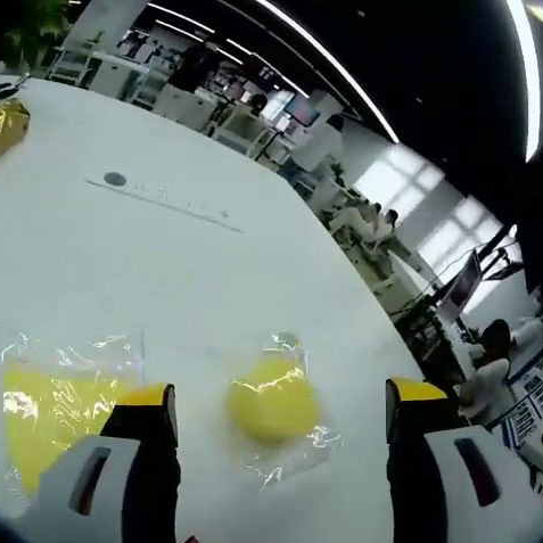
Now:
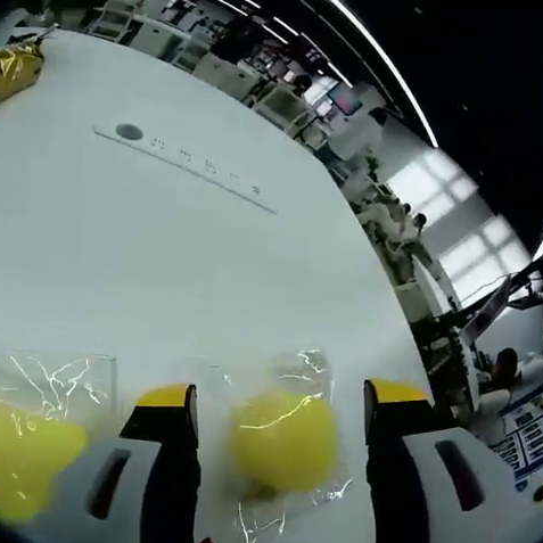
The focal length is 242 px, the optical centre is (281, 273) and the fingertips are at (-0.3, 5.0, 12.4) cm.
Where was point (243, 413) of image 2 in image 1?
[235, 383]
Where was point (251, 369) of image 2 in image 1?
[237, 353]
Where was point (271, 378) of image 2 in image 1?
[256, 355]
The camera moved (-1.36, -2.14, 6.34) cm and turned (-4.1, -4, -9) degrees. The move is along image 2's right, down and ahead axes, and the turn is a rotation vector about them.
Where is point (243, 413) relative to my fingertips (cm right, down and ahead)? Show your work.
Same point in image 1: (235, 383)
Lens distortion: too large to triangulate
Depth: about 15.5 cm
Right of the camera: about -2.8 cm
Down from the camera: about 10.4 cm
Offset = (right, down, depth) - fingertips = (-2.8, 10.4, 15.5) - (-0.3, 5.0, 12.4) = (-2.5, 5.4, 3.1) cm
Is that point where the fingertips would close? no
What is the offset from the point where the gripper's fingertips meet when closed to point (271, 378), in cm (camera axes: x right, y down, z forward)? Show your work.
Same point in image 1: (256, 355)
Lens distortion: small
Without the rotation = (256, 355) rotated by (4.1, 4, 9) degrees = (262, 332)
Parallax in y = 332 - 378 = -46 px
Pixels from centre = 332 - 273 = 59 px
Depth = (focal length * move down - pixels from centre * move ahead) / parallax = (242 * (-2.14) - 59 * 6.34) / (-46) = (-517.88 - 374.06) / (-46) = -891.94 / (-46) = 19.4 cm
Right of the camera: about -0.9 cm
Down from the camera: about 9.0 cm
Offset = (right, down, depth) - fingertips = (-0.9, 9.0, 19.4) - (-0.3, 5.0, 12.4) = (-0.6, 4.0, 7.0) cm
Is that point where the fingertips would close? no
